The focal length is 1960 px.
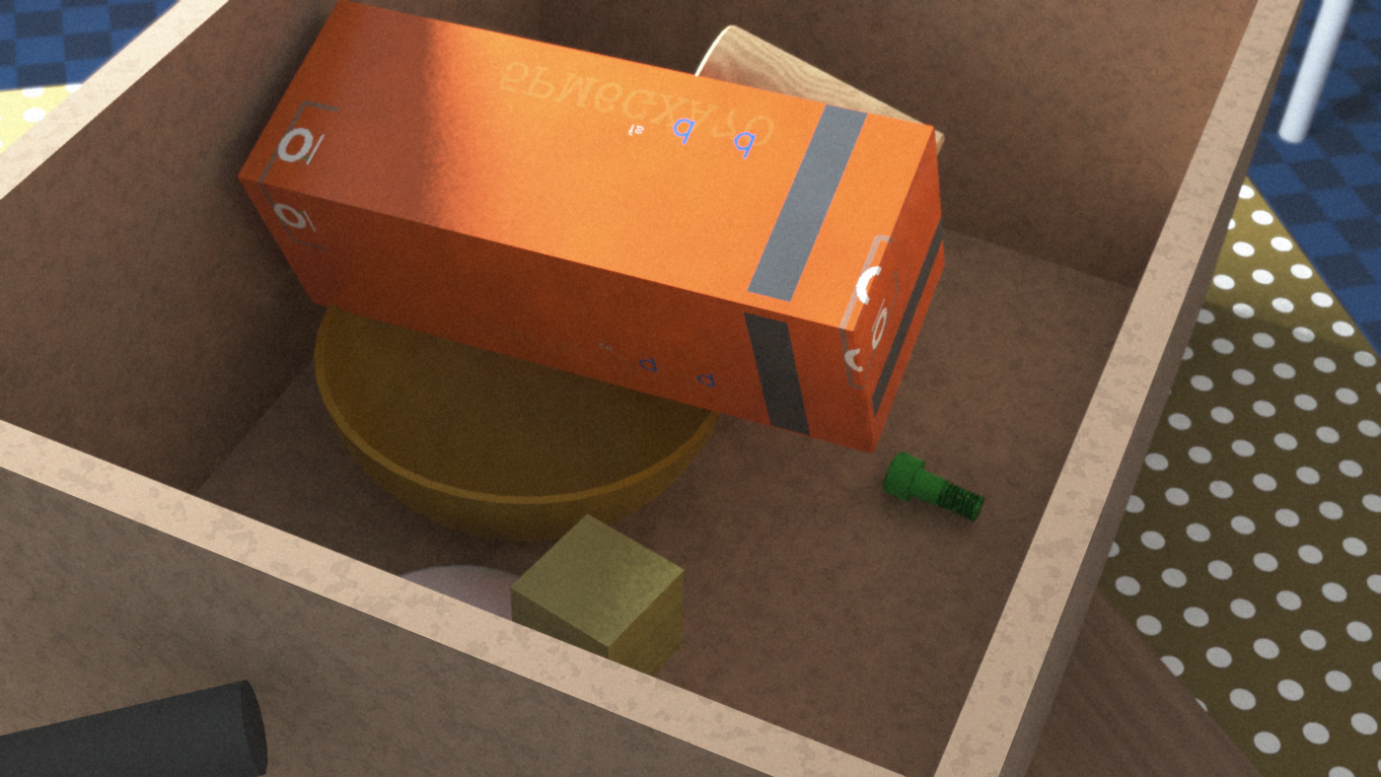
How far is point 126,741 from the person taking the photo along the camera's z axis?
0.427 meters

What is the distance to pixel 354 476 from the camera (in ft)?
2.200

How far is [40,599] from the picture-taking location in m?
0.472

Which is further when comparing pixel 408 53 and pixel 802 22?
pixel 802 22

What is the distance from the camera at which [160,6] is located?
7.191 ft

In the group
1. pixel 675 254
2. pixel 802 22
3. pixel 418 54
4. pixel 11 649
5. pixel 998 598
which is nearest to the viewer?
pixel 11 649

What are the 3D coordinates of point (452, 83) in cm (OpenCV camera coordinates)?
(-7.3, -9.4, 60.2)

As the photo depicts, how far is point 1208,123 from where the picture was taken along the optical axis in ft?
1.854

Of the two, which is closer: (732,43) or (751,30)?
(732,43)

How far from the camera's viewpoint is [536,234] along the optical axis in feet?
1.866

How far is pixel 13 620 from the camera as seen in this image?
1.589 ft

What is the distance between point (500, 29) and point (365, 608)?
1.314 feet

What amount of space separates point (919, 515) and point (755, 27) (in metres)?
0.212

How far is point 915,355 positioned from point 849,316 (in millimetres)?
198

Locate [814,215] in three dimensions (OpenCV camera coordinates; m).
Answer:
(0.035, -0.049, 0.557)

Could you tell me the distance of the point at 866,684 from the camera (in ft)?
2.038

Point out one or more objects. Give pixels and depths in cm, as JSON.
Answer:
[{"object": "bolt", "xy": [929, 487], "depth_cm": 66.9}]

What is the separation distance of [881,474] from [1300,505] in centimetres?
15.1
